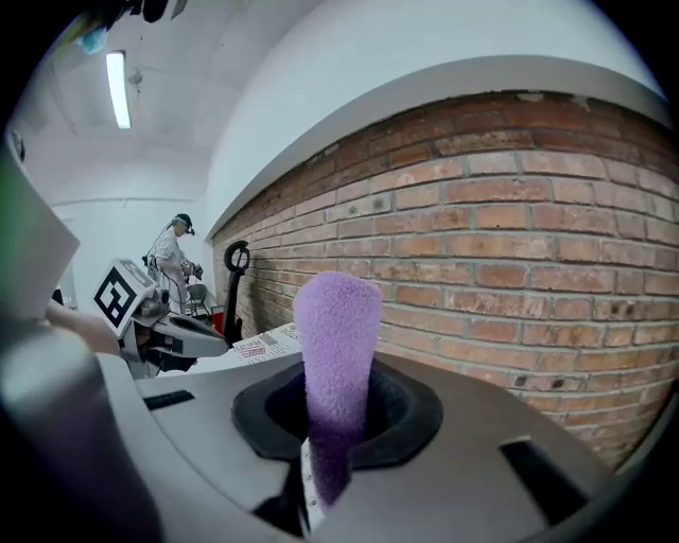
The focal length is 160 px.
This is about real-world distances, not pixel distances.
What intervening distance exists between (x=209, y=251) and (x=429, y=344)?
3224 millimetres

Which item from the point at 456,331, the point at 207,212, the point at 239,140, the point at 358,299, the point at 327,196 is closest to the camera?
the point at 358,299

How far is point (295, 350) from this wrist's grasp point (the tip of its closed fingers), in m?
0.41

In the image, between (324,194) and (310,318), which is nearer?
(310,318)

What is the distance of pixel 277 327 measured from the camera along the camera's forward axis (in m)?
0.84

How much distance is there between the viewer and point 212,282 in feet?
7.68

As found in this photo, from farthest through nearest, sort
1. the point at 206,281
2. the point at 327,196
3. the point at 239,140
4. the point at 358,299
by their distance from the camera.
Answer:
the point at 206,281
the point at 239,140
the point at 327,196
the point at 358,299

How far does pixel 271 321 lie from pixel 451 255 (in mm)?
939

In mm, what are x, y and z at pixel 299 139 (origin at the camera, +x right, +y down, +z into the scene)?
(-129, -403, 406)

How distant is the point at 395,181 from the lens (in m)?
0.38

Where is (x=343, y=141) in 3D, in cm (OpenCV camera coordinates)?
(0.5, -44.1, 46.4)

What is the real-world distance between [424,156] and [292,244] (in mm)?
579

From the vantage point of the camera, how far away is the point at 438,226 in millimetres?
322

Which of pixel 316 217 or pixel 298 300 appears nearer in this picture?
pixel 298 300

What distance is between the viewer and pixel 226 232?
1532 millimetres

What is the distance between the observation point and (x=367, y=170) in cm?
42.1

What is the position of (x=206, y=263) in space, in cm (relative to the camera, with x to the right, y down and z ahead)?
(-232.6, -11.4, 228.2)

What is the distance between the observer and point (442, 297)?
0.33 meters

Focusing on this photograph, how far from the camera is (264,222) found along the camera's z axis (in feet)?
2.82

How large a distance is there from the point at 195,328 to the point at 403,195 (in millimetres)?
503

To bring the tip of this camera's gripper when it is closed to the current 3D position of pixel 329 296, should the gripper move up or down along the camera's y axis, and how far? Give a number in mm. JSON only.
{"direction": "up", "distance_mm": 41}

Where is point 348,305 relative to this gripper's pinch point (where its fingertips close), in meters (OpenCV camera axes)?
(0.010, -0.037, -0.037)

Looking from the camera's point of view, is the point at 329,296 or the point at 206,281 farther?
the point at 206,281

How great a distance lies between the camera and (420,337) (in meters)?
0.36

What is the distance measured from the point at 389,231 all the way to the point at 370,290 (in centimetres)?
35.7

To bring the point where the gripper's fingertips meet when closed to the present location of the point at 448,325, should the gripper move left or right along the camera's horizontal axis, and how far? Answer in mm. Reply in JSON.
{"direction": "right", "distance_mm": 252}

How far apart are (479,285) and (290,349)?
0.52 metres
